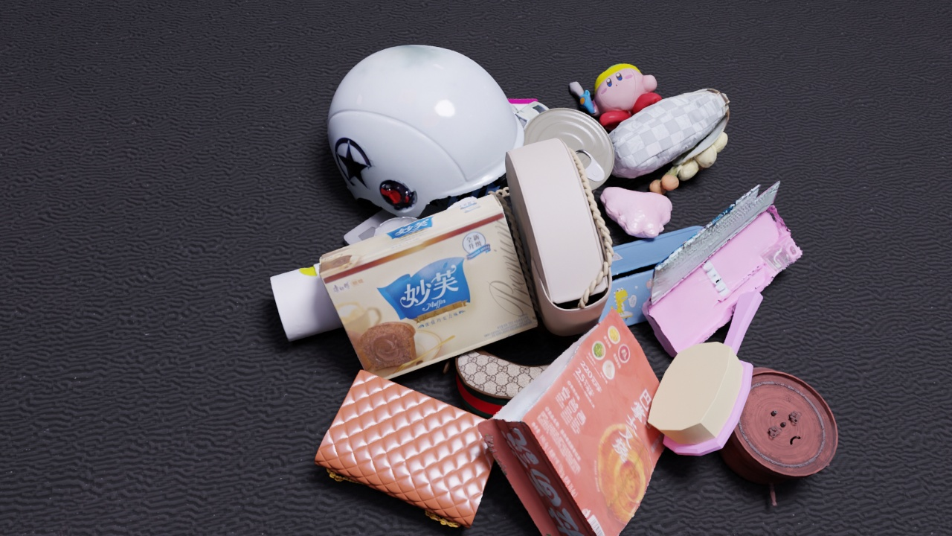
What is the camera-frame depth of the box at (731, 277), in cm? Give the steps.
Opposite edges: (652, 327), (782, 220)
Real size across the line of sight ≈ 20.8 cm
Size in pixels = √((782 − 652)² + (327 − 220)²) = 168 px
Focal length ≈ 680 px
Distance = focal length × real size ÷ size in pixels = 680 × 20.8 ÷ 168 = 84.2 cm
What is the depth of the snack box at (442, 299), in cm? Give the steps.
Opposite edges: (341, 321), (518, 256)
Real size across the line of sight ≈ 21.0 cm
Size in pixels = √((518 − 341)² + (321 − 256)²) = 189 px
Distance = focal length × real size ÷ size in pixels = 680 × 21.0 ÷ 189 = 75.6 cm
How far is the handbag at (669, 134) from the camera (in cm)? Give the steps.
Opposite edges: (612, 173), (729, 101)
Real size across the line of sight ≈ 19.6 cm
Size in pixels = √((729 − 612)² + (173 − 101)²) = 137 px
Distance = focal length × real size ÷ size in pixels = 680 × 19.6 ÷ 137 = 97.3 cm
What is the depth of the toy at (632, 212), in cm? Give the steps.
Opposite edges: (600, 198), (672, 208)
Real size across the line of sight ≈ 10.0 cm
Size in pixels = √((672 − 600)² + (208 − 198)²) = 73 px
Distance = focal length × real size ÷ size in pixels = 680 × 10.0 ÷ 73 = 93.2 cm
